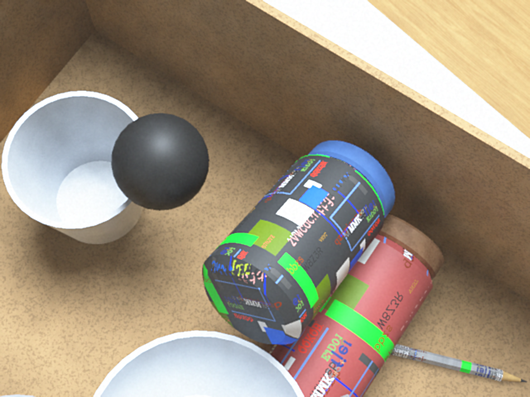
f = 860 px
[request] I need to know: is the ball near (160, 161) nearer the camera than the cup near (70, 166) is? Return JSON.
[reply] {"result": true}
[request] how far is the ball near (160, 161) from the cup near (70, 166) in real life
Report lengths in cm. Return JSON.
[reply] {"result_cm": 15.4}
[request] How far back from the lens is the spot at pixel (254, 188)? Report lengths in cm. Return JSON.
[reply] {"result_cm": 60.9}
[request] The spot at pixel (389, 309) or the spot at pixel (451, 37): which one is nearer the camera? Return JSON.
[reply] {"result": "spot at pixel (389, 309)"}
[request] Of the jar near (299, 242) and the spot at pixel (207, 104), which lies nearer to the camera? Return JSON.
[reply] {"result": "jar near (299, 242)"}
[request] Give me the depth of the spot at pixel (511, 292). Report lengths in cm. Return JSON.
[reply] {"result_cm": 58.7}
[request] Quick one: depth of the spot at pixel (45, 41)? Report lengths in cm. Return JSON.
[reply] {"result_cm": 59.4}
